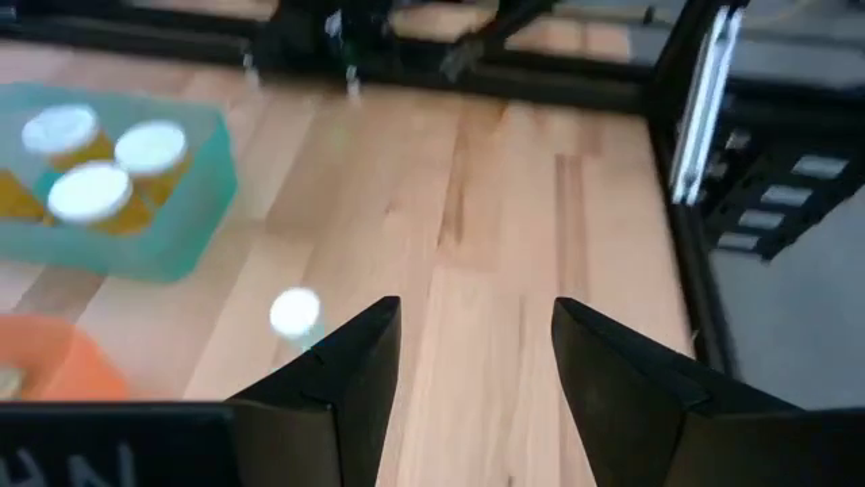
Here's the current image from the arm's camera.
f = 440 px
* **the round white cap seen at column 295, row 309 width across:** 2.7 centimeters.
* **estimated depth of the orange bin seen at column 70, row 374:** 22.9 centimeters.
